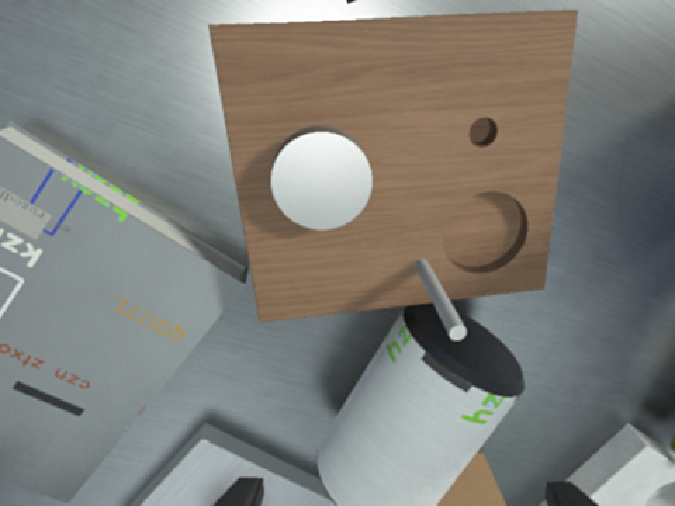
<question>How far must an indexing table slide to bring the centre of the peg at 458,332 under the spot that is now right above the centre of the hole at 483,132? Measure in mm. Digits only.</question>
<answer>67</answer>
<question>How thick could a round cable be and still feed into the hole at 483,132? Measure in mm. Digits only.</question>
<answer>13</answer>
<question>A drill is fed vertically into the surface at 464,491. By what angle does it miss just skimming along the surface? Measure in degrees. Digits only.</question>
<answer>0</answer>
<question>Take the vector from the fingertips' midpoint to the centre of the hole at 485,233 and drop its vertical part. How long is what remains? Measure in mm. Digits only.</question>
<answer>69</answer>
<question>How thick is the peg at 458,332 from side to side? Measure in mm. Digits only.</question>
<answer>6</answer>
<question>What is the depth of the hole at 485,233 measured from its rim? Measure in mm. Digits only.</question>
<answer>8</answer>
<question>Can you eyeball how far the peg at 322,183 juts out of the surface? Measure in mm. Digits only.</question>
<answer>15</answer>
